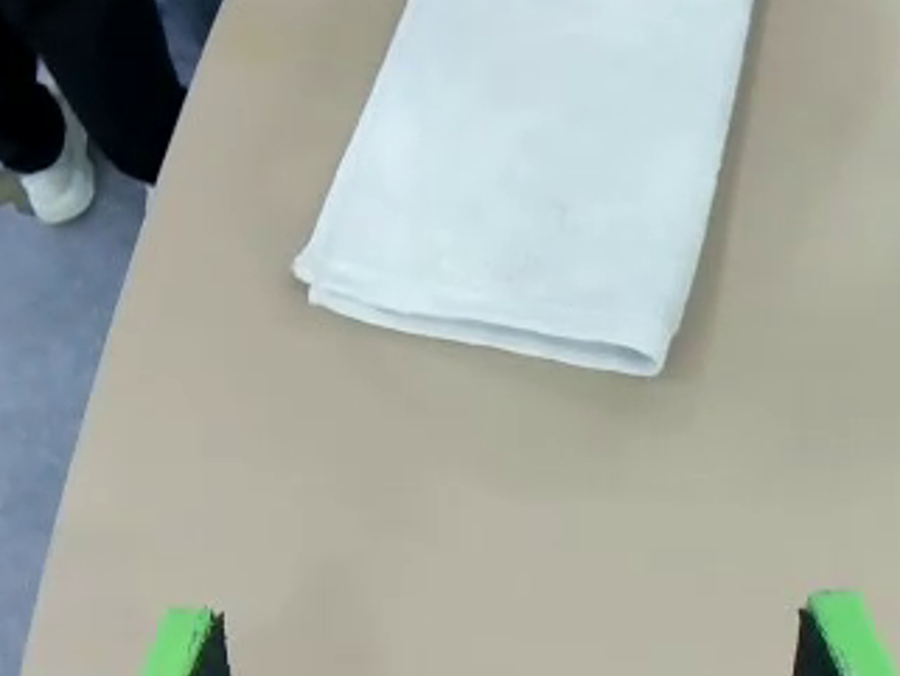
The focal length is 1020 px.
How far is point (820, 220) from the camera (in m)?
0.46
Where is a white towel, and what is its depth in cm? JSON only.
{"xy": [525, 180], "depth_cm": 47.5}
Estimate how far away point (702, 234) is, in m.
0.45
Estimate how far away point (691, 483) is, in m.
0.43
